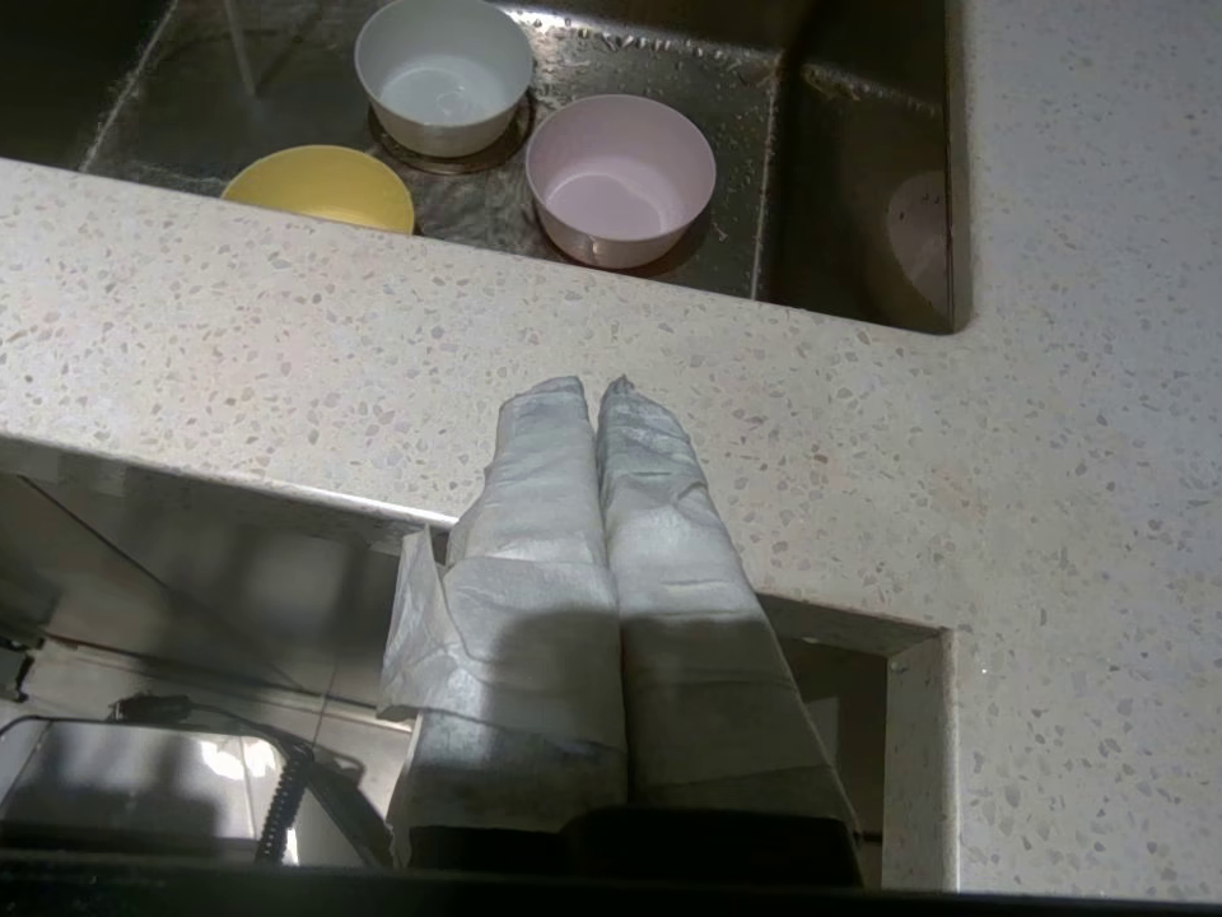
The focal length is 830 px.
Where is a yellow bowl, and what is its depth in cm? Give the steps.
Pixel: (332, 182)
Endpoints: (248, 167), (410, 197)
Size in the image = sqrt((410 - 248)^2 + (197 - 167)^2) = 165 px
Real size ≈ 10.7 cm
Distance = focal length * real size / size in the image = 830 * 10.7 / 165 = 53.8 cm
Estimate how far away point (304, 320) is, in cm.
26.6
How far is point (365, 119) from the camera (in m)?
0.604
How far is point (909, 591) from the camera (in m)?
0.236
